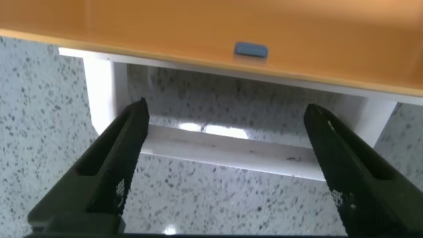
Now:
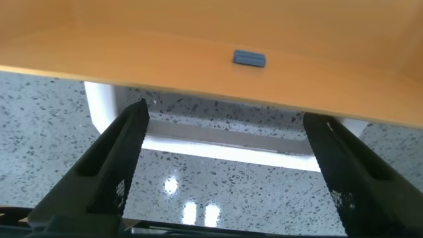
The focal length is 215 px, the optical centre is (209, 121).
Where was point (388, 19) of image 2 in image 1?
hidden
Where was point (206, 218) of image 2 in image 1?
out of view
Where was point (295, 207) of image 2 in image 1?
out of view
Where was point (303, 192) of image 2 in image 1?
out of view
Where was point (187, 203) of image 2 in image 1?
out of view
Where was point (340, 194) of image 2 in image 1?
on the gripper
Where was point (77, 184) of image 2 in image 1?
on the gripper
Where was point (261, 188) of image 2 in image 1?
out of view
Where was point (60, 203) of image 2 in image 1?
on the gripper
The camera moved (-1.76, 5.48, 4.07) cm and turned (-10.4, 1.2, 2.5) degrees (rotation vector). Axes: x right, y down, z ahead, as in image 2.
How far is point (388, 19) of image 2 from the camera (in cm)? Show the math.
In image 1: hidden, so can't triangulate
Depth by eye ≈ 11.6 cm
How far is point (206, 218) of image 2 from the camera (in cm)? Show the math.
In image 1: out of view, so can't triangulate
Depth by eye ≈ 21.5 cm
